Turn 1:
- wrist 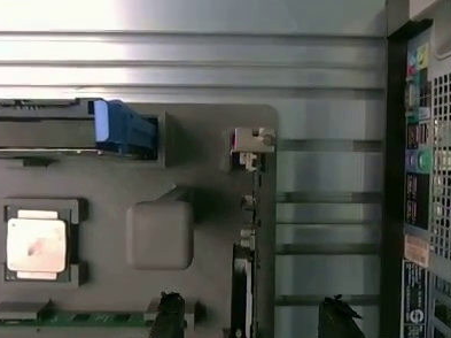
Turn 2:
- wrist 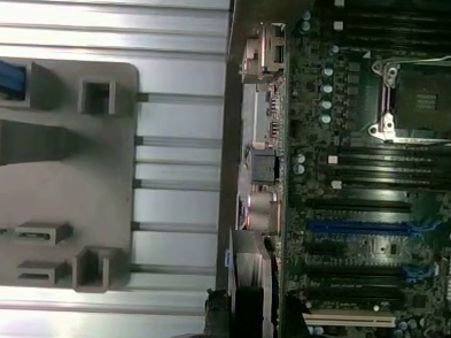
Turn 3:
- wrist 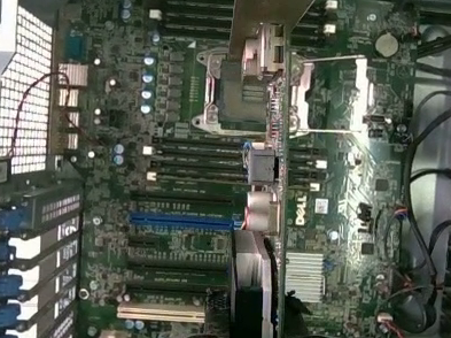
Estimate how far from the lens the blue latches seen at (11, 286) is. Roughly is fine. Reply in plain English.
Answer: I'd estimate 11 inches.
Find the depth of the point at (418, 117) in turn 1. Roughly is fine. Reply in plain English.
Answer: Looks like 12 inches.
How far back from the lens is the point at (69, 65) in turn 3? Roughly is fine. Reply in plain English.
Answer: Maybe 14 inches.
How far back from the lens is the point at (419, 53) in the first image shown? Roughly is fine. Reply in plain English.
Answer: 12 inches or so.
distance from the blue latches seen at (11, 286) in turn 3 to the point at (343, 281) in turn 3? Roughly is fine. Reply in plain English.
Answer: My estimate is 11 inches.
